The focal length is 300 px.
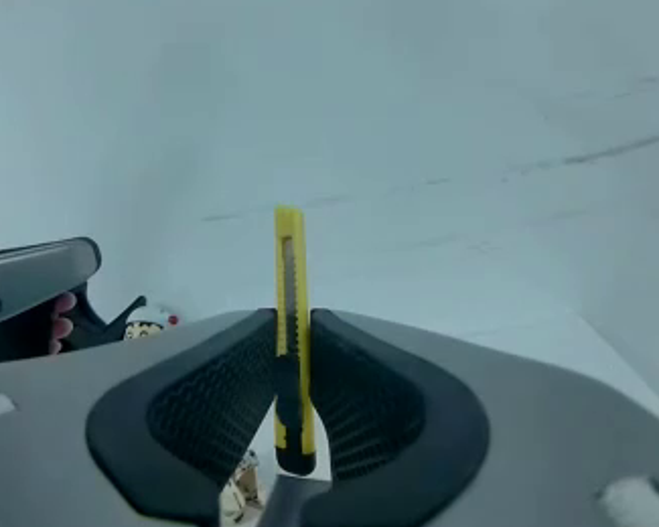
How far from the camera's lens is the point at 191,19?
466mm

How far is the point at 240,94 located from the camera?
51.3 cm

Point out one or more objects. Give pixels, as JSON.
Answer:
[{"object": "knife", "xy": [288, 294]}]

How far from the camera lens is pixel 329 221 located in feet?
1.880

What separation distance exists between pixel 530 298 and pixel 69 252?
671 millimetres

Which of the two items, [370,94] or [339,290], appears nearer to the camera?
[370,94]

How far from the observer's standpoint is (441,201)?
52.1cm

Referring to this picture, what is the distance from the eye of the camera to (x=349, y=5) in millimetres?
415

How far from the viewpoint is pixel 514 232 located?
0.515 metres

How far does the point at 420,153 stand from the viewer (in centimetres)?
49.6

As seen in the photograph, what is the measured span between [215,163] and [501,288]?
611 millimetres

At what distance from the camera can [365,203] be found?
0.547m

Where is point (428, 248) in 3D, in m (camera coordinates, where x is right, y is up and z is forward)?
(0.179, 0.022, 0.555)

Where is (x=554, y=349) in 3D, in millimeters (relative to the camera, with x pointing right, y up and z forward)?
(445, -197, 574)

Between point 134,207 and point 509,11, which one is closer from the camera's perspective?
point 509,11

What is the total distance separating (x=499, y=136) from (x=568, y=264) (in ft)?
0.899

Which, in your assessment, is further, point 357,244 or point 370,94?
point 357,244

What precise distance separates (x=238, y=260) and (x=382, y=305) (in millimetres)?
309
